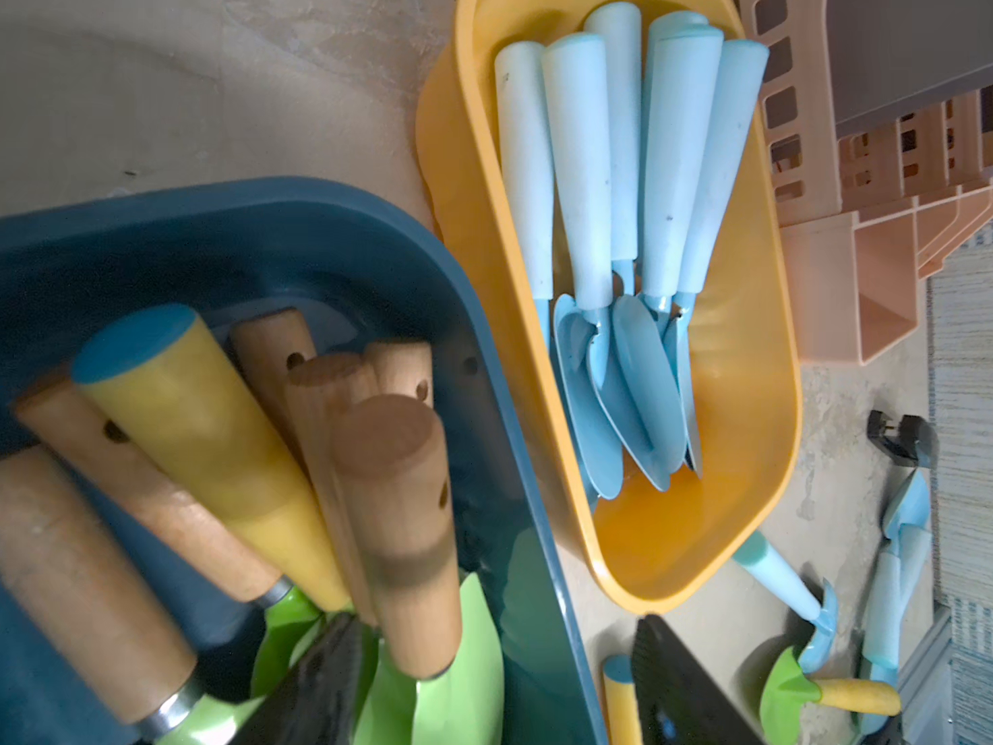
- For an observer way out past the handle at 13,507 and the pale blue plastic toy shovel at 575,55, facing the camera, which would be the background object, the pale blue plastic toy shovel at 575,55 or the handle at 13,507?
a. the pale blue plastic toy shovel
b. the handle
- b
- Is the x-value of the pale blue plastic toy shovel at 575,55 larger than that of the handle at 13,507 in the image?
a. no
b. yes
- b
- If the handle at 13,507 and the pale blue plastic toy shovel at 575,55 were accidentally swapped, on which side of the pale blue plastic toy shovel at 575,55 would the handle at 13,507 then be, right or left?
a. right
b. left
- a
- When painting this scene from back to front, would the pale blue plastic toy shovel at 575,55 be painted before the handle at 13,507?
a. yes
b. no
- a
